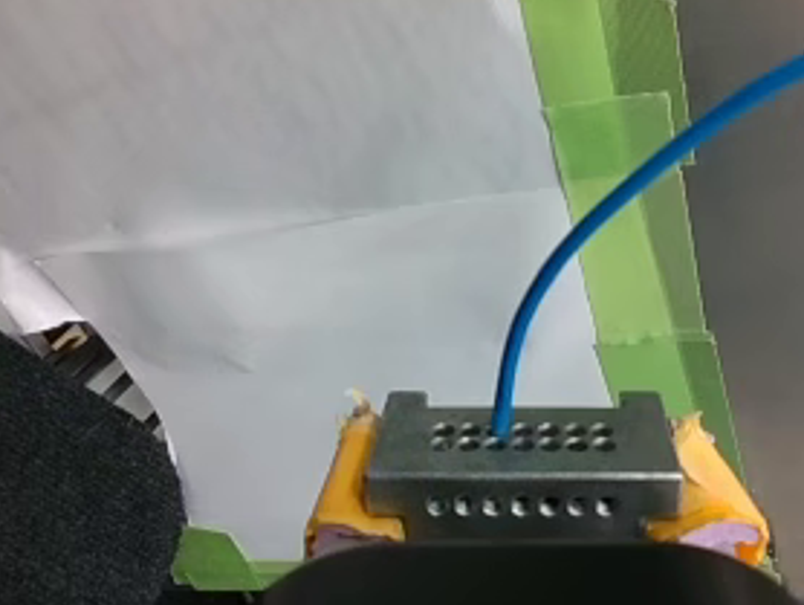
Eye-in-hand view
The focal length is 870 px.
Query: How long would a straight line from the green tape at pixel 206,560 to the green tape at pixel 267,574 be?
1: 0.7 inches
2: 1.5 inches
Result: 2: 1.5 inches
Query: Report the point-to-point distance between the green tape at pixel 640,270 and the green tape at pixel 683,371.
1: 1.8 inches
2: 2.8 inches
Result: 1: 1.8 inches
